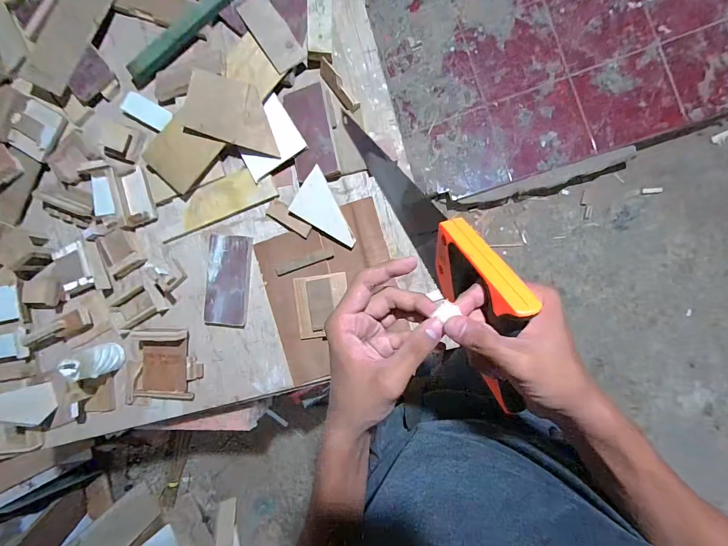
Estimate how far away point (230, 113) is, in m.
0.71
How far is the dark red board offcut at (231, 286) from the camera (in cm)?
74.7
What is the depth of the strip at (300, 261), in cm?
73.1
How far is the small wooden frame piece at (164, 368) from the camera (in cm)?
75.4
